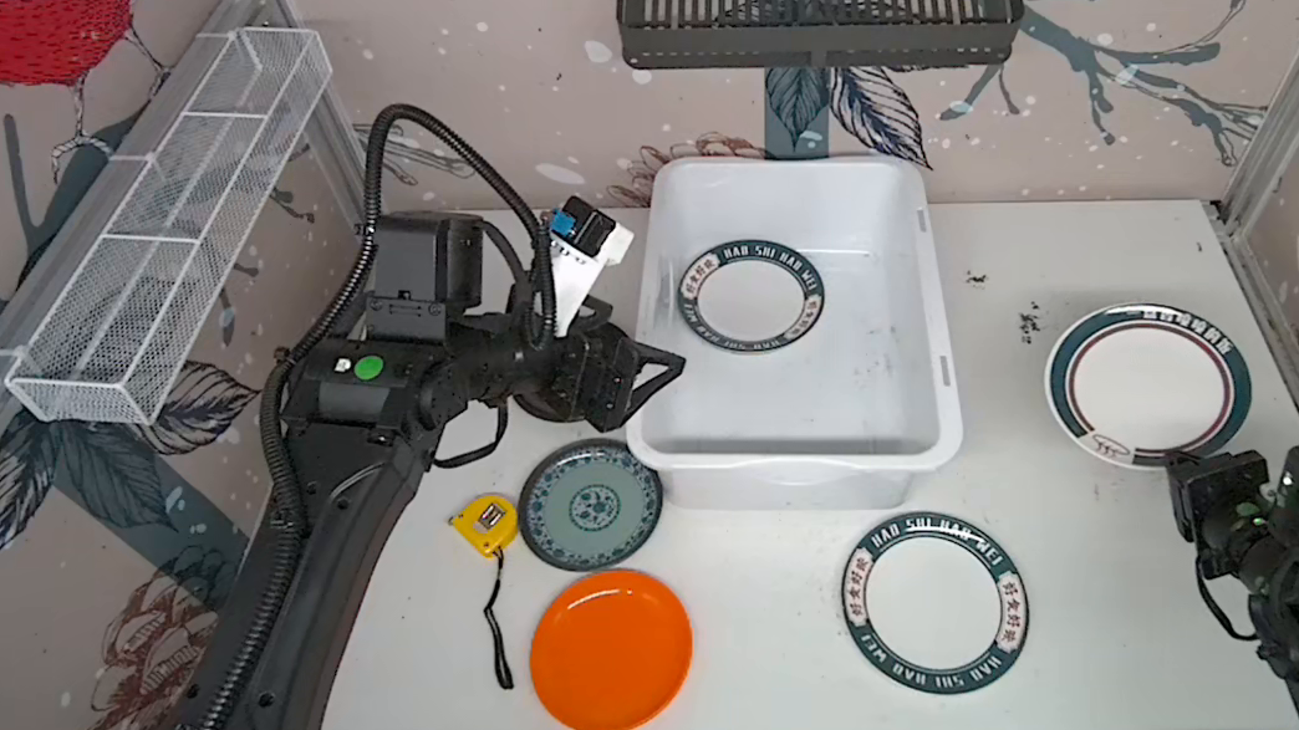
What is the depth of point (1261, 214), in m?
1.236
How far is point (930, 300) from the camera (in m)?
0.958
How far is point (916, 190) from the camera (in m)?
1.071
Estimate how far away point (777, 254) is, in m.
1.159
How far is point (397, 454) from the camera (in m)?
0.485
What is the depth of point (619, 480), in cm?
97.9
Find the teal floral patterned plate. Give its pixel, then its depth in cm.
(586, 506), 95.8 cm
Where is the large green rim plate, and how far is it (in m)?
(936, 603), 0.895 m
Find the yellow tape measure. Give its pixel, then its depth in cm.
(493, 521), 92.8 cm
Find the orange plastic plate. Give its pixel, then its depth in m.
(610, 652), 0.848 m
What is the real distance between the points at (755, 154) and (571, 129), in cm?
24.4
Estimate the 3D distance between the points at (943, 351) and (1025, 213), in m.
0.421
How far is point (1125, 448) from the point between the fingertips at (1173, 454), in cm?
4.1
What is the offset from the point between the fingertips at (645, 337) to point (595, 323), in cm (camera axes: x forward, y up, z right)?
2.1, 1.0, -4.4
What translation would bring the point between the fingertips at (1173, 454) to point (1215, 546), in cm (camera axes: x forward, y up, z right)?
-11.2, -5.2, -1.9
